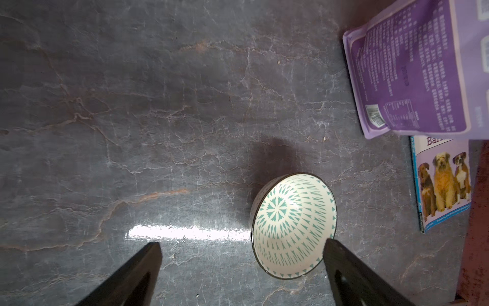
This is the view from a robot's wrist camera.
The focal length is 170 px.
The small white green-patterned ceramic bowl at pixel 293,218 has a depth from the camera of 24.9 cm.
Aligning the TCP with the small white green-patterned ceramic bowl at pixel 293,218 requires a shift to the right.
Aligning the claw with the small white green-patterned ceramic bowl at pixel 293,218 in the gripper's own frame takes 7.3 cm right and 10.4 cm down.
